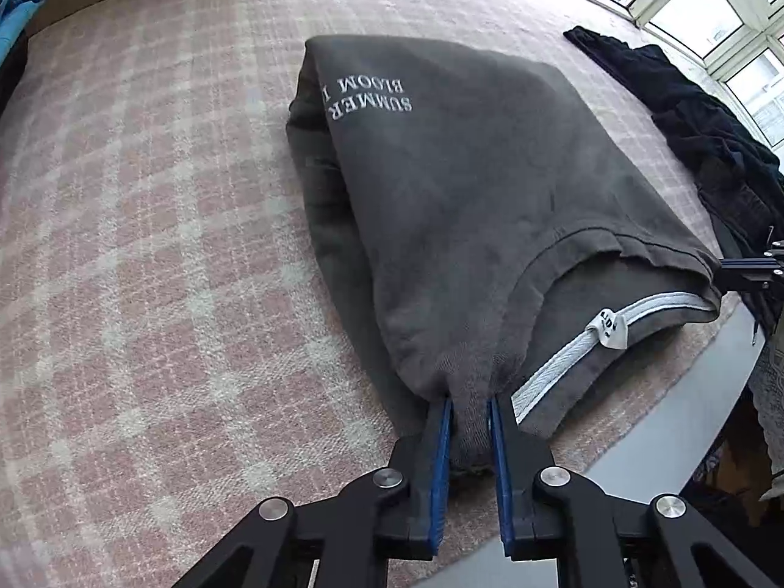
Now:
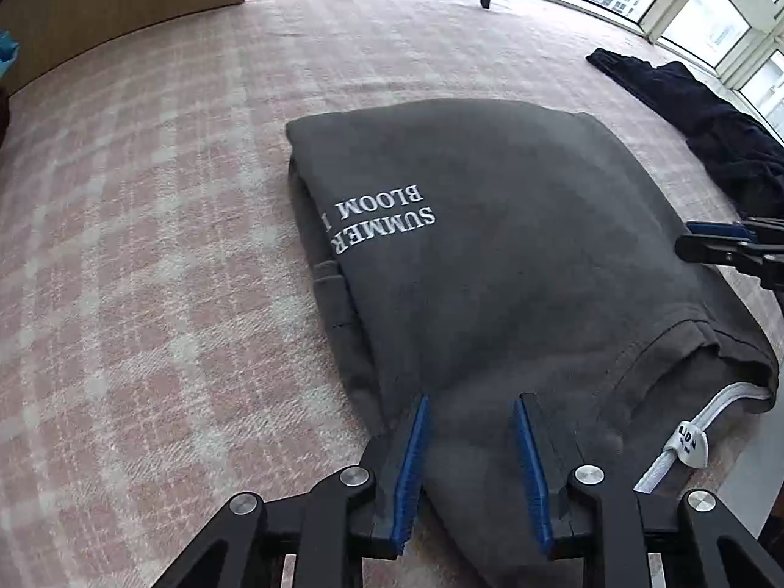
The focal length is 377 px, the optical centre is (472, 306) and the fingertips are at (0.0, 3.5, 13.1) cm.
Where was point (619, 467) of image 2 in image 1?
[539, 330]
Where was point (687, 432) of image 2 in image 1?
[609, 318]
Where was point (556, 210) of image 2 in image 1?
[512, 126]
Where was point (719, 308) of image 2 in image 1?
[657, 224]
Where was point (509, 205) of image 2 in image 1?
[472, 114]
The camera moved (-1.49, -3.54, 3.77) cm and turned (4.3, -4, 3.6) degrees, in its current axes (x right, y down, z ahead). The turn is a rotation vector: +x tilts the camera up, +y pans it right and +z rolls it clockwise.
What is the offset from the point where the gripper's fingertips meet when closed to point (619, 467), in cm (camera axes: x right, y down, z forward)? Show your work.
In image 1: (539, 330)
Lens distortion: too large to triangulate
Estimated depth ~ 13.4 cm
Right of the camera ~ 5.9 cm
Down from the camera ~ 6.5 cm
From the fingertips = (right, down, depth) - fingertips = (5.9, 6.5, 13.4) - (0.0, 3.5, 13.1) = (5.9, 3.0, 0.3) cm
If I closed now, would that point be between the fingertips? no
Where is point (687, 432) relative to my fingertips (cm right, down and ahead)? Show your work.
In image 1: (609, 318)
Lens distortion: too large to triangulate
Estimated depth ~ 14.3 cm
Right of the camera ~ 9.7 cm
Down from the camera ~ 5.7 cm
From the fingertips = (right, down, depth) - fingertips = (9.7, 5.7, 14.3) - (0.0, 3.5, 13.1) = (9.7, 2.2, 1.2) cm
If I closed now, would that point be between the fingertips? no
